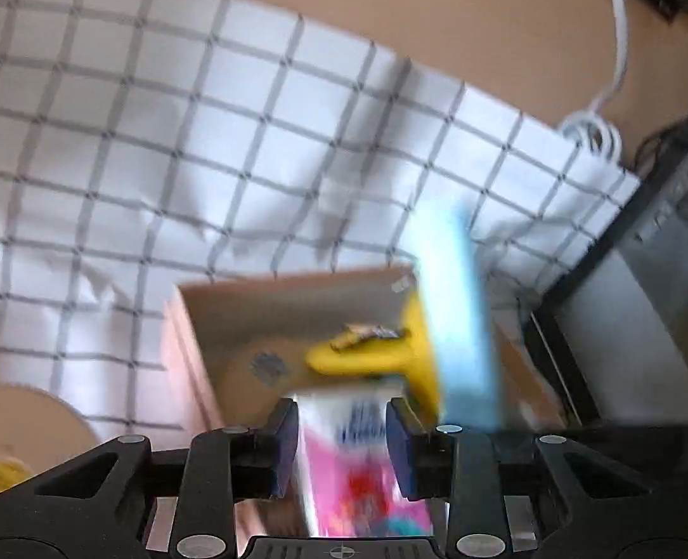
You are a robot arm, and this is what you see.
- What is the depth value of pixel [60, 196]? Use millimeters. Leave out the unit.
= 243
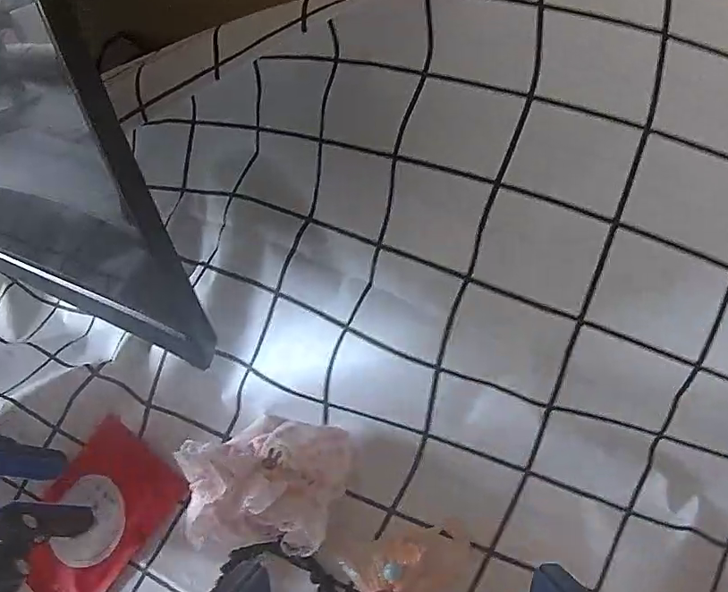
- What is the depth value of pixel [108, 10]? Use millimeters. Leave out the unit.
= 355
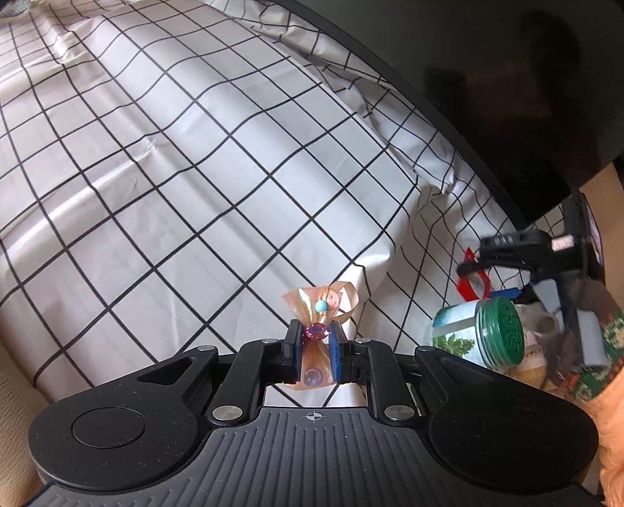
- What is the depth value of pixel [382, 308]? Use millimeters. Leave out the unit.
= 247
